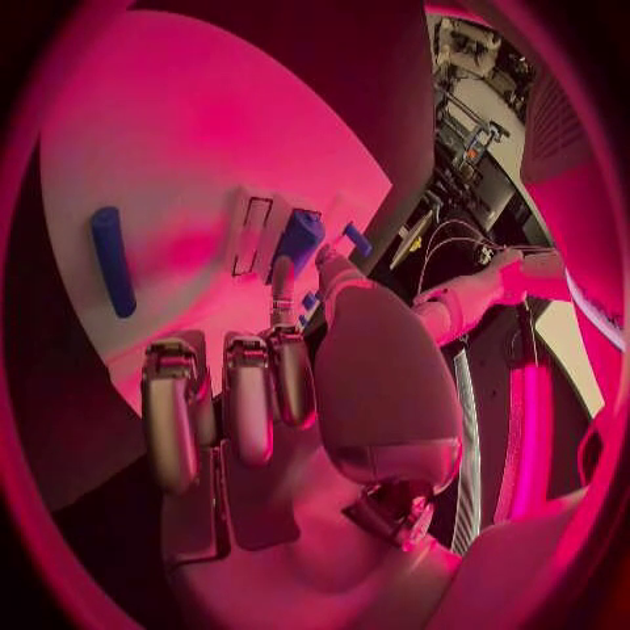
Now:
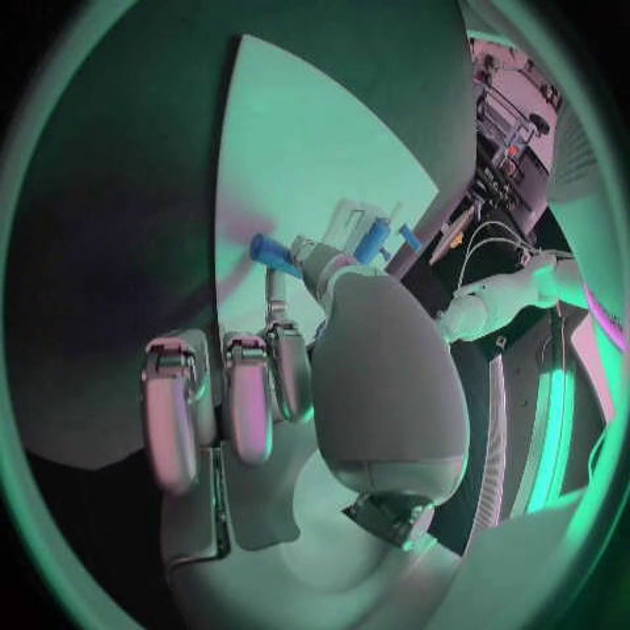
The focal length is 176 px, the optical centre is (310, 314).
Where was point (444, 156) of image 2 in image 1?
[397, 143]
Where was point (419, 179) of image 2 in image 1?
[364, 166]
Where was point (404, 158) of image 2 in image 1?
[338, 131]
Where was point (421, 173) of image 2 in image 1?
[367, 159]
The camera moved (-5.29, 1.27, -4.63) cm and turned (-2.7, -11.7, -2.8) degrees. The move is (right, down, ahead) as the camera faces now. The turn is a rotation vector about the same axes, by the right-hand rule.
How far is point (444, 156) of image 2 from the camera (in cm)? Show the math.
In image 1: (397, 143)
Lens distortion: too large to triangulate
Depth by eye ≈ 19.3 cm
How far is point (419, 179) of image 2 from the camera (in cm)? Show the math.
In image 1: (364, 166)
Lens distortion: too large to triangulate
Depth by eye ≈ 19.7 cm
